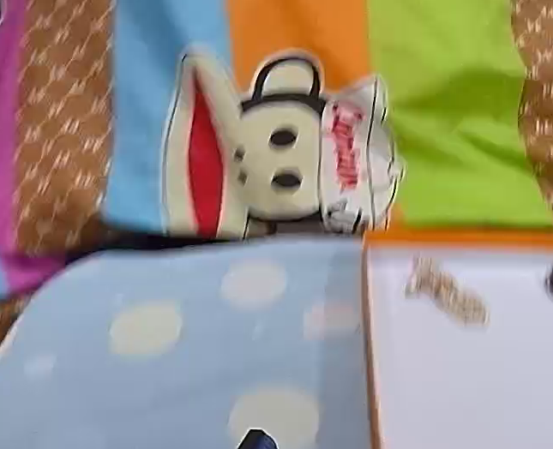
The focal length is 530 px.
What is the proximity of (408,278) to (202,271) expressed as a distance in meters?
0.149

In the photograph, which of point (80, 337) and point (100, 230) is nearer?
point (80, 337)

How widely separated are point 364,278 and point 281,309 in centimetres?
5.9

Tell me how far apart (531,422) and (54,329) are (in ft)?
1.029

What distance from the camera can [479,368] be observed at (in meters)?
0.281

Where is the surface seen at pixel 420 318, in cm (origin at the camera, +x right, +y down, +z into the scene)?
(9.1, 6.0, 32.3)

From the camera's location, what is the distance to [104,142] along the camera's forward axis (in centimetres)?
46.8

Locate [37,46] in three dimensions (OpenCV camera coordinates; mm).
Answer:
(-254, -183, 483)

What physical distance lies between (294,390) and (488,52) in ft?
1.180

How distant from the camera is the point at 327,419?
26.3 centimetres

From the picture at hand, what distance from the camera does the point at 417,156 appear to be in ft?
1.565

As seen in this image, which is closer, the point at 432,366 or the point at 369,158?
the point at 432,366

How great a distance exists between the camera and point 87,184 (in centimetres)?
45.6

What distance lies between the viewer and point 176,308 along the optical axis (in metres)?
0.352

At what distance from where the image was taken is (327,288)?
1.171ft

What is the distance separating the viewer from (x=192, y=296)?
14.23 inches

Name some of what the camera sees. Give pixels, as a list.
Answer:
- pearl bracelet (447, 290)

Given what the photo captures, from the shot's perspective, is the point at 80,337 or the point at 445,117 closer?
the point at 80,337
